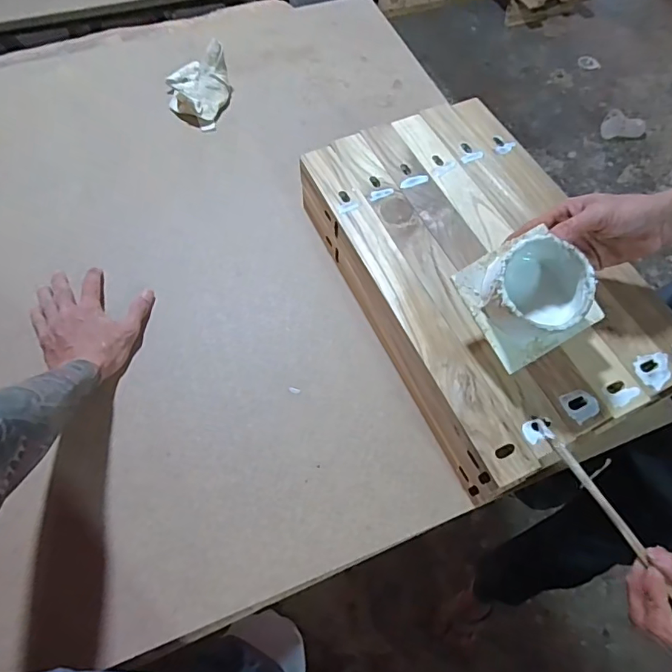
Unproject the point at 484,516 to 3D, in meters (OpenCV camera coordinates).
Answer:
(0.418, 0.509, 1.350)

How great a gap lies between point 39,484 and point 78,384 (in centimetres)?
13.0

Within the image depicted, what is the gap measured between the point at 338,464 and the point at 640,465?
0.487 m

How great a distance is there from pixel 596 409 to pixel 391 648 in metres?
1.045

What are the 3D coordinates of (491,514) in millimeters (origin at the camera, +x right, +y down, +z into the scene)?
(439, 504, 1346)

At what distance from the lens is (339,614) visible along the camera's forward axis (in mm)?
1221

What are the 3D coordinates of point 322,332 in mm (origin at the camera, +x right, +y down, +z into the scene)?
(-16, -5, 594)

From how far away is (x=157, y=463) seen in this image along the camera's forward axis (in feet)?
1.691

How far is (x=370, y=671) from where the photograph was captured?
119.0cm

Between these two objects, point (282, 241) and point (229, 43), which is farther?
point (229, 43)

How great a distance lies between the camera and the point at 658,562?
1.232ft

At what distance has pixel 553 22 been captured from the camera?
7.398 ft

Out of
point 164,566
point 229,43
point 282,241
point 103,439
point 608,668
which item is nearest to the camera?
point 164,566

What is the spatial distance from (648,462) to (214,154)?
0.790 metres

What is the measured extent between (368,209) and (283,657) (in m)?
0.619

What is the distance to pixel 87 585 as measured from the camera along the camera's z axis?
0.464 metres

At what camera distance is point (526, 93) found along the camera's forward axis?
6.964ft

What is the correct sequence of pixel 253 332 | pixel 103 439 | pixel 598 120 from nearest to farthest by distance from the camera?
pixel 103 439 < pixel 253 332 < pixel 598 120

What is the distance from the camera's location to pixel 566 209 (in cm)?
46.5

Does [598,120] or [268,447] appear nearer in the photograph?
[268,447]

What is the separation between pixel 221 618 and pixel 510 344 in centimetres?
37.7

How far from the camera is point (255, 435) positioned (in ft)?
1.753

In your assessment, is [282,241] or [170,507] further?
[282,241]
